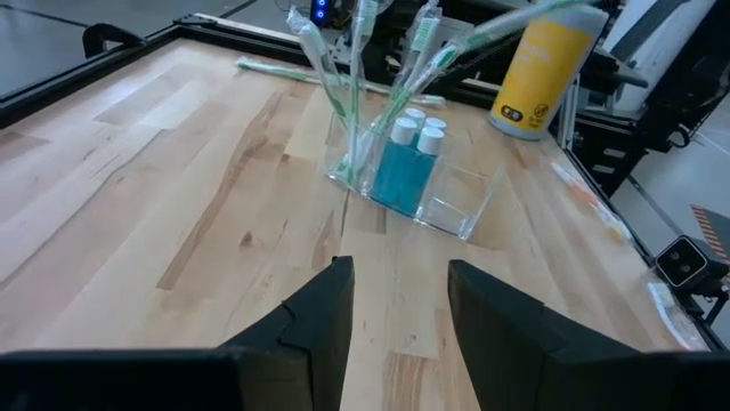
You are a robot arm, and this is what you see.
> How far off is the spot at (514, 375) from whoever took this picture (inches)? No need to be exact. Digits only.
3
> the camera and the spot at (217, 156) less than 19 inches apart? Answer yes or no.
Yes.
> What distance is the spot at (599, 77) from the camera at (inches)? No need to be exact. Digits only.
28
